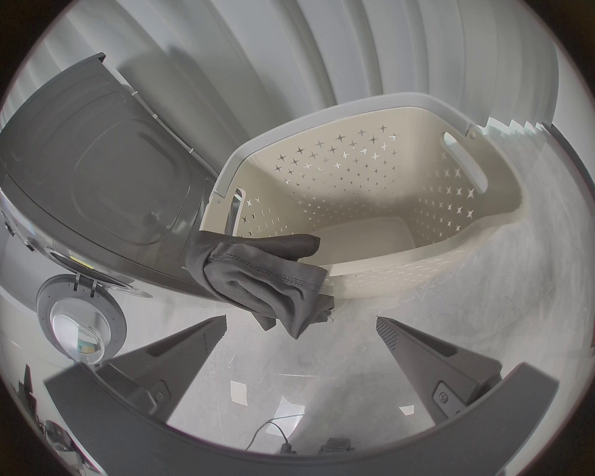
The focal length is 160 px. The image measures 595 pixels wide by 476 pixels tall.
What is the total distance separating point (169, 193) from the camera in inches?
12.90

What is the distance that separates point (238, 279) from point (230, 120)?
573mm

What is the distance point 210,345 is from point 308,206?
1.351ft

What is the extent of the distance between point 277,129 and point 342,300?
1.445 ft

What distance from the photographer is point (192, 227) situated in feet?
1.243

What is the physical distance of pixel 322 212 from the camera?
478 millimetres

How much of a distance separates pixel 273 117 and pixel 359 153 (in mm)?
405

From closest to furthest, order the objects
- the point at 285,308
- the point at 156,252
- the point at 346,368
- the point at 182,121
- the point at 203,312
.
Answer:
the point at 285,308, the point at 156,252, the point at 346,368, the point at 182,121, the point at 203,312

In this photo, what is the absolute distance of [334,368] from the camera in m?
0.350

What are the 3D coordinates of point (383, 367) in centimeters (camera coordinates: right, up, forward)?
(21.2, -32.4, 30.3)

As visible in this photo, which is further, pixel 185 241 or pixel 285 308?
pixel 185 241

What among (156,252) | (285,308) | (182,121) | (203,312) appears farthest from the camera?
(203,312)

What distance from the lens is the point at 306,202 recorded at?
1.431 ft

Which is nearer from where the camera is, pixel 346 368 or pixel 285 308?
pixel 285 308

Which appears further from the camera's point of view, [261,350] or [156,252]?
[261,350]

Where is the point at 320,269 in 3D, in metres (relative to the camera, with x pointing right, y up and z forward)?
(0.021, -0.030, 0.148)

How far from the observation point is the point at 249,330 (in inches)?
19.34

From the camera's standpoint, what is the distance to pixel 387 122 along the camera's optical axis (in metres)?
0.223

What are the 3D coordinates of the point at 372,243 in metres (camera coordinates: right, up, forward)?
(0.222, -0.016, 0.455)

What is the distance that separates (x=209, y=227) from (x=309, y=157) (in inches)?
9.21

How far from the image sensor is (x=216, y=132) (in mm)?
496

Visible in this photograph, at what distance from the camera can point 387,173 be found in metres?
0.321

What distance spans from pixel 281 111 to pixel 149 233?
56.9 centimetres
